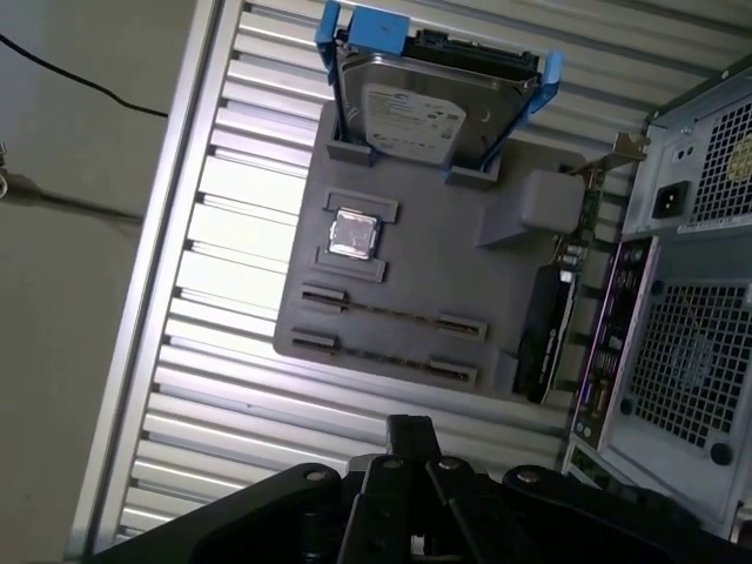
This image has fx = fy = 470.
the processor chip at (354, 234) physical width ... 4 cm
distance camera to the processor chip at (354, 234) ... 35 cm
